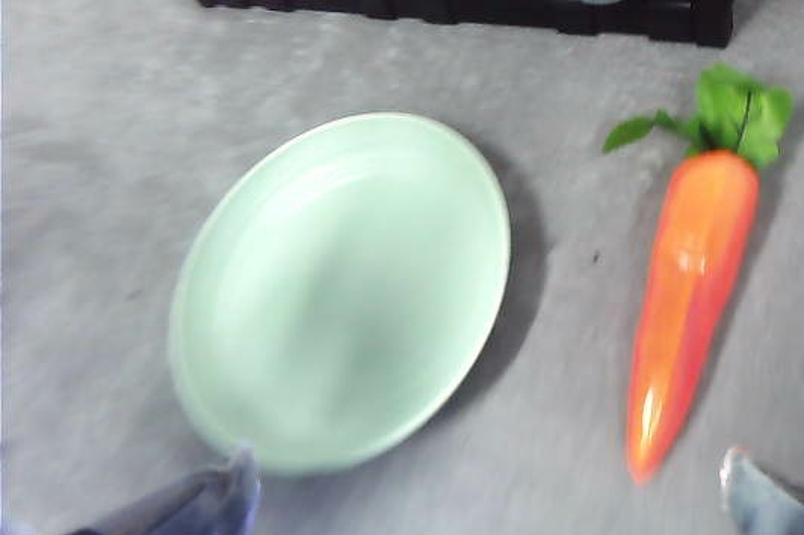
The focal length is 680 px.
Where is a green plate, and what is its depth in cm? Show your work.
Pixel: (340, 289)
Edge pixels: (257, 457), (425, 120)
Span in pixels = sqrt((425 - 257)^2 + (457 - 120)^2) = 377 px
Real span: about 19.9 cm
Distance = focal length * real span / span in pixels = 680 * 19.9 / 377 = 35.9 cm
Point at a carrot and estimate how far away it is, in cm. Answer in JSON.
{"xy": [733, 133], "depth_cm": 30.3}
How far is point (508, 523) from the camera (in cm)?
30.6
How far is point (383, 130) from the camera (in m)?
0.39
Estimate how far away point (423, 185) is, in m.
0.38
